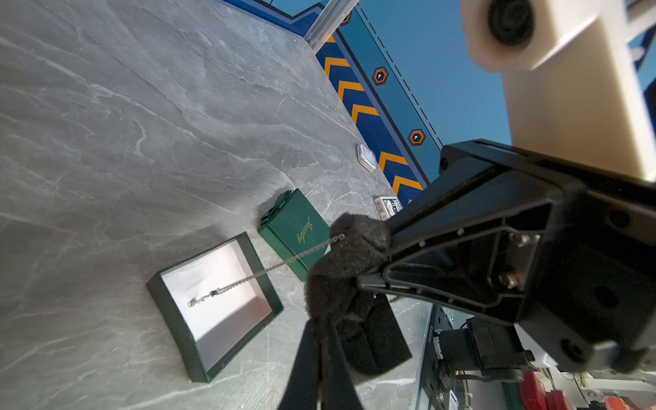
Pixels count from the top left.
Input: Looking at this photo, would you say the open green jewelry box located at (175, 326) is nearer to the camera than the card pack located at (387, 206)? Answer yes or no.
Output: Yes
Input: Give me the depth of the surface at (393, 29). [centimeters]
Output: ~62.0 cm
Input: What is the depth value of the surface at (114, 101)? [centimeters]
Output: ~22.3 cm
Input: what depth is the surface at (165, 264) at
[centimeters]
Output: ~19.8 cm
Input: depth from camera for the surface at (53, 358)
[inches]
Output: ~5.4 in
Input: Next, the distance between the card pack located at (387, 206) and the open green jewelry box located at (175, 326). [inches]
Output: ~17.7 in
